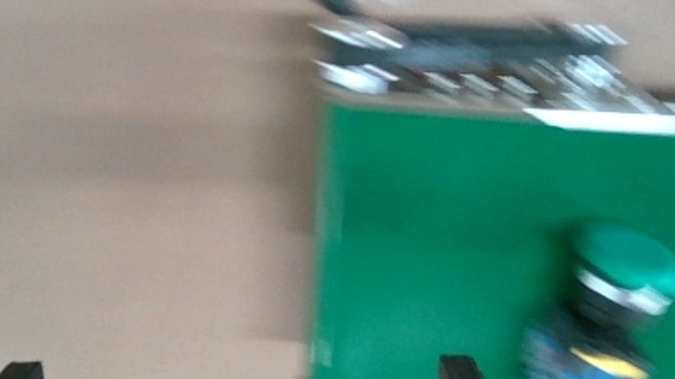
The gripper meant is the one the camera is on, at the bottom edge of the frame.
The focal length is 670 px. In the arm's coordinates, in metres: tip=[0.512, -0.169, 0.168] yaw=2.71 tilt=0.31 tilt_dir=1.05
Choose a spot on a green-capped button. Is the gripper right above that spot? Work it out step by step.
Green-capped button: at (629, 259)
Where the gripper would land: (275, 108)
Gap right in the image ≈ 0.145 m
Gap up in the image ≈ -0.037 m
Image right, in the arm's axes = (cos(yaw), sin(yaw)) = (cos(2.71), sin(2.71)) = (-0.908, 0.418)
Image up, in the arm's axes = (-sin(yaw), cos(yaw)) = (-0.418, -0.908)
Move = gap right * image right + gap up * image up = 0.145 * (-0.908, 0.418) + (-0.037) * (-0.418, -0.908) = (-0.116, 0.094) m
Goal = tip + move = (0.512, -0.169) + (-0.116, 0.094) = (0.396, -0.075) m
Distance to move = sqrt((-0.116)^2 + 0.094^2) = 0.149 m
Lined up (within 0.02 m)? 0.149 >= 0.02, so no
